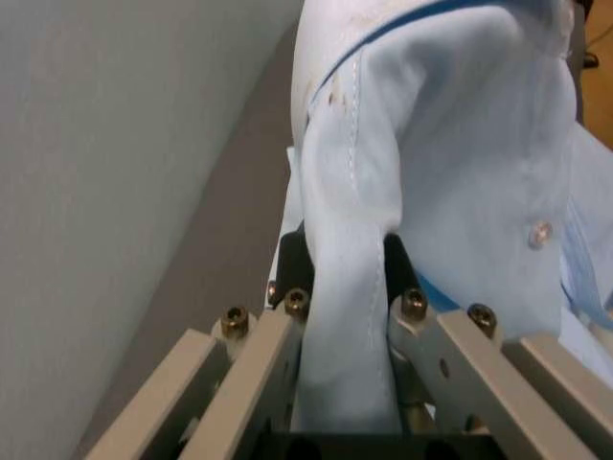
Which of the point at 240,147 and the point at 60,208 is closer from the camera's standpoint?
the point at 60,208

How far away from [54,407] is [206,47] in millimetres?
510

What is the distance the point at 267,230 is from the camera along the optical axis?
21.62 inches

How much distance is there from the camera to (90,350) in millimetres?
475

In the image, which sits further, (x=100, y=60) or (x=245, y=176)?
(x=245, y=176)

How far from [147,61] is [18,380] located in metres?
0.383

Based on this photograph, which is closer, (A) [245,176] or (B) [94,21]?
(B) [94,21]

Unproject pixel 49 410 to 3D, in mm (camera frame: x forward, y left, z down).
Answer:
(436, 359, 189)

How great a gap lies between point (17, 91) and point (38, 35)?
58 millimetres

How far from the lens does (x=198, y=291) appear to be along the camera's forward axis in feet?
1.750

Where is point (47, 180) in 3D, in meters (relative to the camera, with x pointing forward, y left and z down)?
(0.396, 0.329, -0.050)

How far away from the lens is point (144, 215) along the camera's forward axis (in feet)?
1.714

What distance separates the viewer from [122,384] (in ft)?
1.643

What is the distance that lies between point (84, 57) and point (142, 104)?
9.1 cm

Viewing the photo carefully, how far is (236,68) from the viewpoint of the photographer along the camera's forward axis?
66.7 cm

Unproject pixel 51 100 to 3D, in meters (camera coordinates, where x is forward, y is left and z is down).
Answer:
(0.389, 0.318, -0.125)

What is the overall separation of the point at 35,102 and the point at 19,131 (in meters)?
0.033

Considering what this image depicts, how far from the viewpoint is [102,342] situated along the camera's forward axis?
19.27 inches

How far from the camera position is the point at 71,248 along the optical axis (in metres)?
0.432

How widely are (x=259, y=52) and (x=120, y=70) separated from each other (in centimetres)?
33.7

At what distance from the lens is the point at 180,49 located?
547 mm
